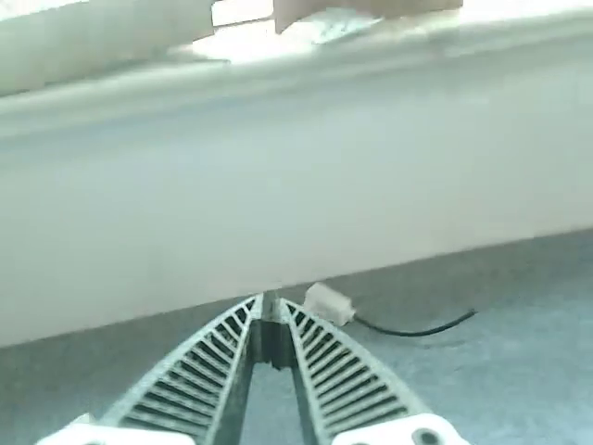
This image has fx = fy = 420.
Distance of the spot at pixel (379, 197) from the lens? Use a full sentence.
In camera coordinates, the spot at pixel (379, 197) has a depth of 44cm.
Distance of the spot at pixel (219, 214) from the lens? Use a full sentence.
In camera coordinates, the spot at pixel (219, 214) has a depth of 43cm.
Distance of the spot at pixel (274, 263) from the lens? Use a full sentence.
In camera coordinates, the spot at pixel (274, 263) has a depth of 47cm.
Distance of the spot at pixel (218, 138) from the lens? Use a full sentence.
In camera coordinates, the spot at pixel (218, 138) has a depth of 38cm.
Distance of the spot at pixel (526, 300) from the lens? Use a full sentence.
In camera coordinates, the spot at pixel (526, 300) has a depth of 43cm.
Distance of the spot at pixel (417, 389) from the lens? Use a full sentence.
In camera coordinates, the spot at pixel (417, 389) has a depth of 36cm.
